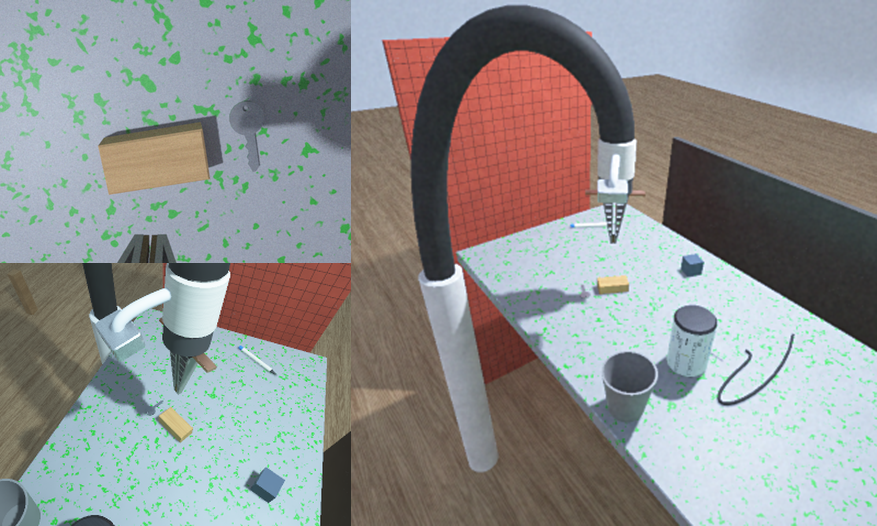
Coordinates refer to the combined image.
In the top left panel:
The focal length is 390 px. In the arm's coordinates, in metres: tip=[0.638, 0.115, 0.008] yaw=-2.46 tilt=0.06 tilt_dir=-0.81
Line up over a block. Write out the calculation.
Block: at (154, 158)
Spot straight below the gripper: (161, 165)
Offset right in the picture ≈ -0.004 m
Offset up in the picture ≈ 0.005 m
Picture right, in the arm's axes = (cos(yaw), sin(yaw)) = (cos(-2.46), sin(-2.46)) = (-0.777, -0.630)
Picture up, in the arm's axes = (-sin(yaw), cos(yaw)) = (0.630, -0.777)
Move = offset right × picture right + offset up × picture up = -0.004 × (-0.777, -0.630) + 0.005 × (0.630, -0.777) = (0.006, -0.001) m
Target = tip + move = (0.638, 0.115) + (0.006, -0.001) = (0.644, 0.114) m
Distance to move = √(0.006² + (-0.001)²) = 0.006 m
Lined up already (within 0.02 m)? 0.006 < 0.02, so yes
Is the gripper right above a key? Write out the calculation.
Key: at (248, 127)
Spot straight below the gripper: (161, 165)
Offset right in the picture ≈ 0.058 m
Offset up in the picture ≈ 0.020 m
Picture right, in the arm's axes = (cos(yaw), sin(yaw)) = (cos(-2.46), sin(-2.46)) = (-0.777, -0.630)
Picture up, in the arm's axes = (-sin(yaw), cos(yaw)) = (0.630, -0.777)
Move = offset right × picture right + offset up × picture up = 0.058 × (-0.777, -0.630) + 0.020 × (0.630, -0.777) = (-0.032, -0.052) m
Target = tip + move = (0.638, 0.115) + (-0.032, -0.052) = (0.606, 0.063) m
Distance to move = √((-0.032)² + (-0.052)²) = 0.061 m
Lined up (within 0.02 m)? 0.061 ≥ 0.02, so no
